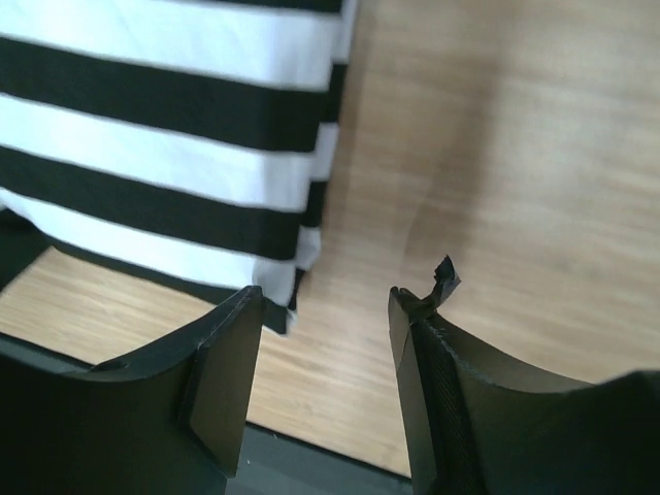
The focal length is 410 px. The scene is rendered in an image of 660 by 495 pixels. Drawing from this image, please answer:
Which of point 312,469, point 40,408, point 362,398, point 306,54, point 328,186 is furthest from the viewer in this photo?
point 312,469

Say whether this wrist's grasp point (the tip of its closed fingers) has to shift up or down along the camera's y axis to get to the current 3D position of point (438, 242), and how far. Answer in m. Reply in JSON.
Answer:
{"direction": "up", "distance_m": 0.019}

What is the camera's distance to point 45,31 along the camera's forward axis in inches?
5.20

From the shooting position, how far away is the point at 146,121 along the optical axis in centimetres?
13.7

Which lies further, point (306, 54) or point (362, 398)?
point (362, 398)

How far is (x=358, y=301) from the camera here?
17.3cm

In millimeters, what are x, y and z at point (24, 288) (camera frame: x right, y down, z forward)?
(-181, 24, 236)

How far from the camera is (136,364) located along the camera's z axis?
72 millimetres

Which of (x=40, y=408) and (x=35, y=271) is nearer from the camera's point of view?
(x=40, y=408)

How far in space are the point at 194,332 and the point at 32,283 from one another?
0.20 meters

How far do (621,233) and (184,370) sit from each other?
0.443ft

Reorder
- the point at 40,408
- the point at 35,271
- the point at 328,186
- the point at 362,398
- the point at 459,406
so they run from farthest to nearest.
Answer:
the point at 35,271 → the point at 362,398 → the point at 328,186 → the point at 459,406 → the point at 40,408

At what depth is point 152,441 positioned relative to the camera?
0.06 meters

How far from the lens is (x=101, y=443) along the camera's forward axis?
2.06 inches

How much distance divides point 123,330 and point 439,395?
0.673 feet

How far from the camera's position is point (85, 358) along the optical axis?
0.26m

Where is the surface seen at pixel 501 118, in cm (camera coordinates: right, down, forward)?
(5.2, -3.9, 12.2)

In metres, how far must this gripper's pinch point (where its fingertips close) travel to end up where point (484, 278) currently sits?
0.06

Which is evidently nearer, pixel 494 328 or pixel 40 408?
pixel 40 408

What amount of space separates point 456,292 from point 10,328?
28.2 cm

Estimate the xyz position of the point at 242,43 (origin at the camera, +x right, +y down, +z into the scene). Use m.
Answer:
(-0.026, -0.060, 0.118)

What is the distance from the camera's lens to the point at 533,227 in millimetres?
136

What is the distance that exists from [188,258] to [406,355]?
0.10 metres

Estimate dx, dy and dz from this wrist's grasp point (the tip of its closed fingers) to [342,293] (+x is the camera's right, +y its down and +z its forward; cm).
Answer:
(0.8, 0.2, 2.3)

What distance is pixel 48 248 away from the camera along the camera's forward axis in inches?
7.86

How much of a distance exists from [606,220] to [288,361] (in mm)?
150

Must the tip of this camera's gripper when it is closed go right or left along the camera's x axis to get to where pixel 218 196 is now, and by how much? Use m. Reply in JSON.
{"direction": "left", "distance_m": 0.038}
